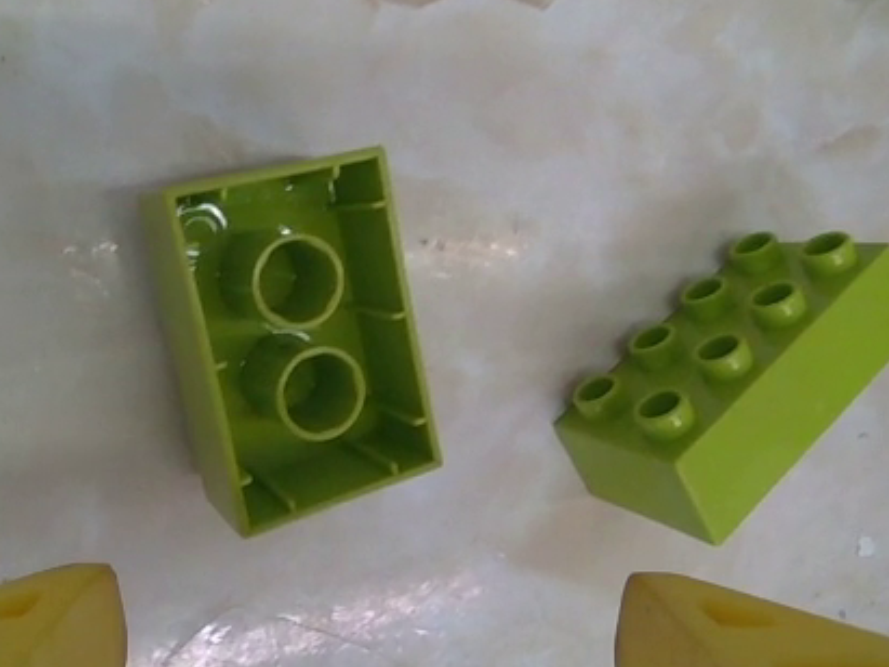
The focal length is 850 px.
Would the studded lime lego at <742, 382> have to shift left in the image to move horizontally toward the upside-down lime lego at <299, 338>?
Yes.
Suppose the studded lime lego at <742, 382> and the upside-down lime lego at <299, 338> swapped spots. In the image, which side of the upside-down lime lego at <299, 338> would the studded lime lego at <742, 382> then be on: right or left?
Left.
